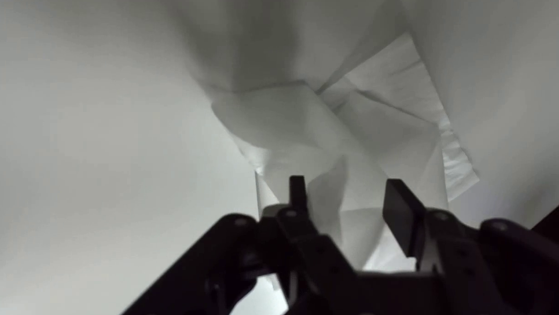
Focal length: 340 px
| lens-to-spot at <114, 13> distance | 6 in. |
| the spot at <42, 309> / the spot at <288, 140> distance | 9 in. |
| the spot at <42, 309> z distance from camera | 10 in. |
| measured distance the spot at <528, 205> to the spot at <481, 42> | 11 in. |
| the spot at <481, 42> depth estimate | 9 in. |
